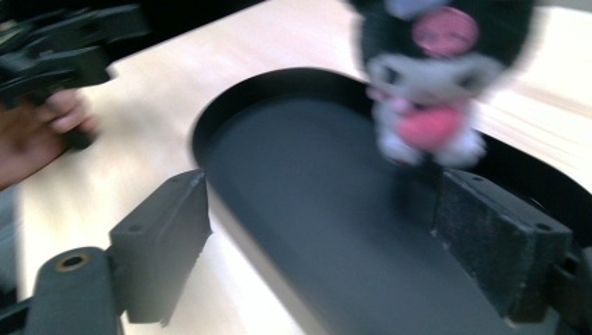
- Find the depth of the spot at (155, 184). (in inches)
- 9.9 inches
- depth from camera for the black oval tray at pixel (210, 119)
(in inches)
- 10.7 inches
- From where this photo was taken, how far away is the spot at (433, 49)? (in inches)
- 5.3 inches
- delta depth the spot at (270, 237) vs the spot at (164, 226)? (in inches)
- 5.3 inches
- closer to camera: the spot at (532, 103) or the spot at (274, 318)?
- the spot at (274, 318)
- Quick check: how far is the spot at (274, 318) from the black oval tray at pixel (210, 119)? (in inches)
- 6.9 inches
